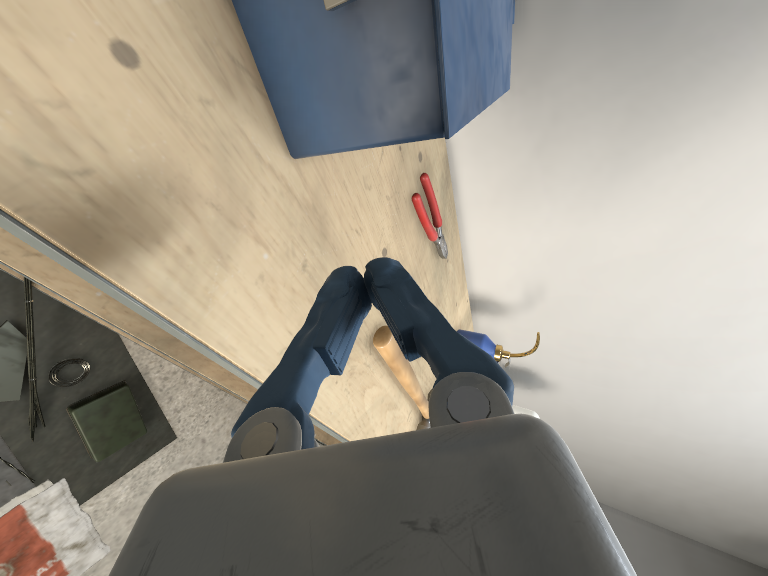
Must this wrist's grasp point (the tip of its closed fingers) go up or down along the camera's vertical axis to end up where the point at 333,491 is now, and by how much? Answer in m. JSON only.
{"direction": "down", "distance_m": 0.034}

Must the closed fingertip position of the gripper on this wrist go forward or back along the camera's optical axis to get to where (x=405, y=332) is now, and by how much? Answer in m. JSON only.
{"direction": "back", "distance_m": 0.037}

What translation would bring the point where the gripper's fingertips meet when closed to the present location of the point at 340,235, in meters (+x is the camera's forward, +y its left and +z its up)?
(0.151, 0.035, 0.048)

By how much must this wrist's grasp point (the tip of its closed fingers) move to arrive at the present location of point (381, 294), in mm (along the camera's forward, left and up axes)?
(-22, -6, -5)

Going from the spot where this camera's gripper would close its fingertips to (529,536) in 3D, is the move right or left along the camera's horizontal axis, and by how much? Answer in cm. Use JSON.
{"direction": "right", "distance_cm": 2.4}

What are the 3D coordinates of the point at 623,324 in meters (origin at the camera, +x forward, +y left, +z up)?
(0.651, -0.557, -0.085)

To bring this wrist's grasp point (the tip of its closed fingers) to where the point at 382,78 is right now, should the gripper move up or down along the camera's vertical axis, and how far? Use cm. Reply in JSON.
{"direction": "up", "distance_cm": 10.9}

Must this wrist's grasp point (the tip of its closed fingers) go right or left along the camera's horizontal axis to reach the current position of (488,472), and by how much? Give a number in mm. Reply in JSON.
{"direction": "right", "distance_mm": 22}

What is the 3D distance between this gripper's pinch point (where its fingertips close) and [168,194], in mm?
119

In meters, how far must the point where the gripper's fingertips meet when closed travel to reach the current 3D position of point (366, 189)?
0.207

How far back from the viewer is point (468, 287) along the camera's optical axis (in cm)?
77.4

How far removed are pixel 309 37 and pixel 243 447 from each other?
0.197m

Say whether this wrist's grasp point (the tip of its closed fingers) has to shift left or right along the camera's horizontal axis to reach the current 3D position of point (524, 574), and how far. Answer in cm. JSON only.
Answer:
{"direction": "right", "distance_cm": 2.3}

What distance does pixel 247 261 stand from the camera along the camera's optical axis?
192 millimetres

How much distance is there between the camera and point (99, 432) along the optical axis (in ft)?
3.339

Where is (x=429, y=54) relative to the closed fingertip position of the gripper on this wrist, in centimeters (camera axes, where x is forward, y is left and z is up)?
(1.2, -2.9, 10.9)

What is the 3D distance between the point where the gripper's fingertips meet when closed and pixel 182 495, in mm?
89

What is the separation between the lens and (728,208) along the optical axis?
0.405 meters

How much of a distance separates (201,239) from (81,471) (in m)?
1.489

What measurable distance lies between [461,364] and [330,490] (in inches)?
1.67
